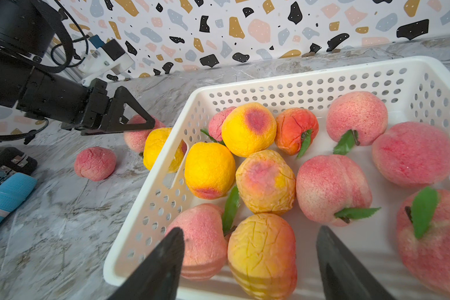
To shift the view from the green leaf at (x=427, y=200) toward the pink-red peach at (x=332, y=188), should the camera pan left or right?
Left
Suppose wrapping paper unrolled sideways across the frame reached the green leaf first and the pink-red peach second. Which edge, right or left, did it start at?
Right
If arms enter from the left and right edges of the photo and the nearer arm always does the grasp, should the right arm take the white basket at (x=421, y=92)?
Yes
